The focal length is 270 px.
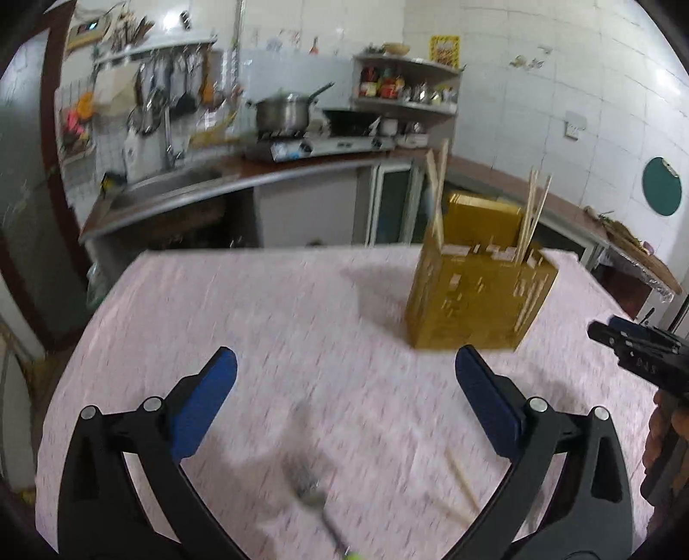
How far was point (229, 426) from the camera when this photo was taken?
20.0cm

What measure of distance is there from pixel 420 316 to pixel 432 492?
0.187m

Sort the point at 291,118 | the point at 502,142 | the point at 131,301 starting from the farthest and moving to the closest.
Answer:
the point at 502,142
the point at 291,118
the point at 131,301

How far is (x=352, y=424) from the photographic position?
21.9 centimetres

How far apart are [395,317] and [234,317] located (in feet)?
0.677

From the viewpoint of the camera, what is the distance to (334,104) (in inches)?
58.78

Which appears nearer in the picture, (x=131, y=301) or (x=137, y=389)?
(x=137, y=389)

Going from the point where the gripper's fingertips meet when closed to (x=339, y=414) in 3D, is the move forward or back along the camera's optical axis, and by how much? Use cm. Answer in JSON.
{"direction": "forward", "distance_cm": 9.6}

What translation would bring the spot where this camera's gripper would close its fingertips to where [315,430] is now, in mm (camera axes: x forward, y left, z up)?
(81, 26, -106)

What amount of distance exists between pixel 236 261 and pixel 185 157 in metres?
0.998

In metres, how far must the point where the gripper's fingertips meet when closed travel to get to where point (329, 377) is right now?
0.148

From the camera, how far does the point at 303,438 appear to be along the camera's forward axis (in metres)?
0.203

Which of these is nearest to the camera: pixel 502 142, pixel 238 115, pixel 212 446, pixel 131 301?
pixel 212 446

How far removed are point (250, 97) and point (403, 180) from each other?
3.150 ft

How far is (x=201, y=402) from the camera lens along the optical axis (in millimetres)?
75

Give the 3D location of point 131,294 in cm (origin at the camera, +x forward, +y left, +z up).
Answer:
(31.8, 33.2, -3.1)

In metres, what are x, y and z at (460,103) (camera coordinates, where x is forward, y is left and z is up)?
(1.461, -0.820, 1.204)

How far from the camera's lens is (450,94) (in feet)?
4.653

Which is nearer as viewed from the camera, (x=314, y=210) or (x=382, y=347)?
(x=382, y=347)

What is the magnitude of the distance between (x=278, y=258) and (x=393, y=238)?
1.264 meters

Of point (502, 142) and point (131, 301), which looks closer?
point (131, 301)

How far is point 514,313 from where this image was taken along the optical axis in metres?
0.260

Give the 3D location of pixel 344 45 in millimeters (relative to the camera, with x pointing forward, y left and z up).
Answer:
(1262, -1, 1496)

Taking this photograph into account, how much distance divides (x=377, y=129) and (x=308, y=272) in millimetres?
1695

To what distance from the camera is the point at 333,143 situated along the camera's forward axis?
1.048 m

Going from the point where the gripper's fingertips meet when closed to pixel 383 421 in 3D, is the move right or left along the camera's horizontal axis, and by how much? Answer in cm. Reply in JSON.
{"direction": "right", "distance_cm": 3.8}

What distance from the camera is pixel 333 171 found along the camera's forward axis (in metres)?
1.117
